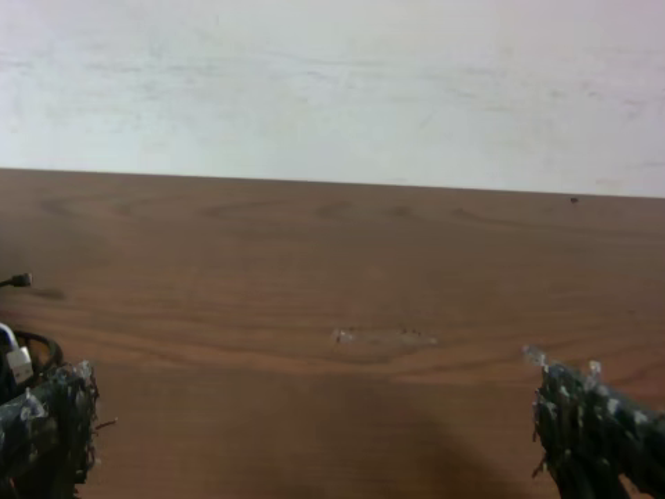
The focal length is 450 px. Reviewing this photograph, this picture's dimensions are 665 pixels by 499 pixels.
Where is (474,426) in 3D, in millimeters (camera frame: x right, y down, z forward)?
(92, 115, 298)

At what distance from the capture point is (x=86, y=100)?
559 mm

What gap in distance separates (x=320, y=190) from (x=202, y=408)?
0.365 m

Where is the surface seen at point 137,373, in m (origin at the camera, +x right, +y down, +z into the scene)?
(-0.139, 0.089, 0.312)

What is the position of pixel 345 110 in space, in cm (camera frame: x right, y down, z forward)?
(1.6, -17.6, 57.0)

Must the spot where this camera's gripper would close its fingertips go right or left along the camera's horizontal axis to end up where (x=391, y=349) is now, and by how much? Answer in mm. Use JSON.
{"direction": "right", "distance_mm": 51}

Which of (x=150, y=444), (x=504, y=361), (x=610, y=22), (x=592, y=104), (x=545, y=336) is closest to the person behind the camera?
(x=150, y=444)

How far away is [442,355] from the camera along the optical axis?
1.152ft

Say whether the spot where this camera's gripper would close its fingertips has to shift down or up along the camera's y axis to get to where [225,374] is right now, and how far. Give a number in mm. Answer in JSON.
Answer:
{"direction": "down", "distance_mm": 55}

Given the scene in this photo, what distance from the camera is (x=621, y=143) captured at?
0.597m

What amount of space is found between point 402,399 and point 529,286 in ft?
0.658

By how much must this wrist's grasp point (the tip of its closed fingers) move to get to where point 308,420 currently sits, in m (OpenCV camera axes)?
(-0.010, 0.077, 0.197)

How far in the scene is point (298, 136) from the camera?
1.925 feet

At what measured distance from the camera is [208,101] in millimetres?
563

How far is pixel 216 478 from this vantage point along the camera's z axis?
0.252 m

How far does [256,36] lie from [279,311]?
33.9 cm

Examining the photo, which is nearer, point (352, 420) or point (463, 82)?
point (352, 420)

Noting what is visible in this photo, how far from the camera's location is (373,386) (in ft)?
1.049

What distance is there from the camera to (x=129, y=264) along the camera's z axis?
1.396 ft

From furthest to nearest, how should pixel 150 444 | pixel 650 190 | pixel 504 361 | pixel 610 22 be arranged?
pixel 650 190, pixel 610 22, pixel 504 361, pixel 150 444

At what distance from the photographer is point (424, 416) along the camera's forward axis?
0.301 meters

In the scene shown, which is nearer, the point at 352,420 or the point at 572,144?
the point at 352,420

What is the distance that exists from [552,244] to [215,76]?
0.441 meters

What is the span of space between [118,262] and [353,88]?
1.123 feet

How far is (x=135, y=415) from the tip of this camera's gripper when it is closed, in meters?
0.236

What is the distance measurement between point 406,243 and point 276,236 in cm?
14.2

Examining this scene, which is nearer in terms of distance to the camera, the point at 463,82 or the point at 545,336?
the point at 545,336
